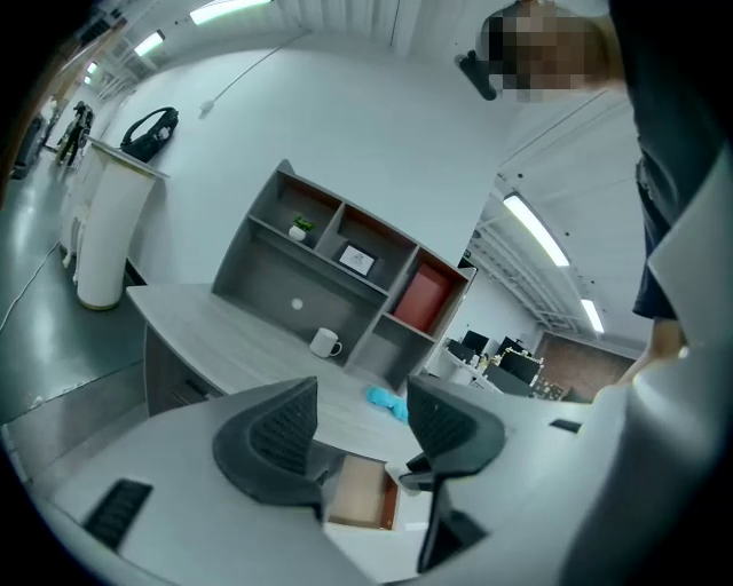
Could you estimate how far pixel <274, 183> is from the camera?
577 millimetres

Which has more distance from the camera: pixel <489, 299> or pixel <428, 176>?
pixel <489, 299>

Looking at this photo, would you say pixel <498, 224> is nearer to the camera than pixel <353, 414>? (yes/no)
no

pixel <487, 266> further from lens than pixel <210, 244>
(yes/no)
yes

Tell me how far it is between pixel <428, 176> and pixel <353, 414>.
1014 millimetres

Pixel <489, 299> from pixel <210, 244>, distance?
4727 millimetres

